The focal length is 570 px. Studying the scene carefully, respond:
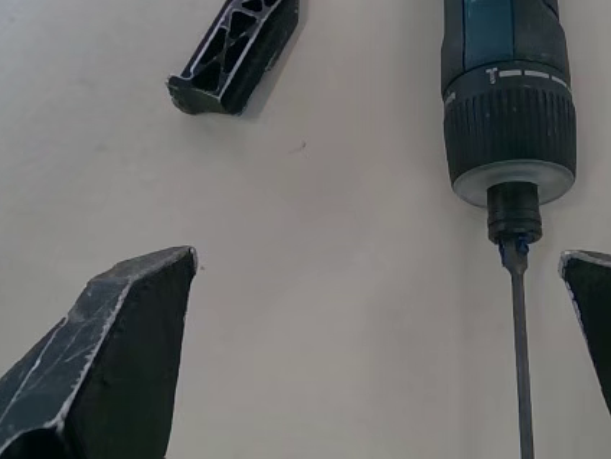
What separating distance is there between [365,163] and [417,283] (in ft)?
0.144

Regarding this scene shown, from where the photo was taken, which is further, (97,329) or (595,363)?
(595,363)

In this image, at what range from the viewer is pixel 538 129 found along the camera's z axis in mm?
143

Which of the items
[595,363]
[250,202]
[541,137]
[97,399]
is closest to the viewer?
[97,399]

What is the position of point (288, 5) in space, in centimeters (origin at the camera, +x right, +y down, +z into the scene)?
(-0.6, -8.2, 20.4)

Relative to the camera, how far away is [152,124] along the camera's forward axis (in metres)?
0.210

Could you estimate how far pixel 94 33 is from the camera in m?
0.230

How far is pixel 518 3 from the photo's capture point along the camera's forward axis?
0.512 ft

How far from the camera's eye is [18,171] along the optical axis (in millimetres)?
217

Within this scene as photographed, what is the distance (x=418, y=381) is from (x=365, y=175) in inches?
2.62

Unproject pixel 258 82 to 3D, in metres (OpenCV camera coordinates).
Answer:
(-0.016, -0.053, 0.205)

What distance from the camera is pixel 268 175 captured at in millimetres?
193

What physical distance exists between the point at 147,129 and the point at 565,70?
0.143 meters

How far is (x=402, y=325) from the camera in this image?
16.4 cm

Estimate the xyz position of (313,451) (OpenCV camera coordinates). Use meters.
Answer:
(0.003, 0.060, 0.157)

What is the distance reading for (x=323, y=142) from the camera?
19.2cm

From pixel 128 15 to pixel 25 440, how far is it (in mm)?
205

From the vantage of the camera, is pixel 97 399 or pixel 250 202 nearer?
pixel 97 399

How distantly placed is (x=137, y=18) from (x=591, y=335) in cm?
20.4

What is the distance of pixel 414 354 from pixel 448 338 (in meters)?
0.011

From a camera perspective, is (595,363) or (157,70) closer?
(595,363)

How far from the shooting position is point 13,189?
215 mm

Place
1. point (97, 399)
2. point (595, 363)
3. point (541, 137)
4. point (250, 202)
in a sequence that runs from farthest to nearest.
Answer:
point (250, 202) > point (541, 137) > point (595, 363) > point (97, 399)
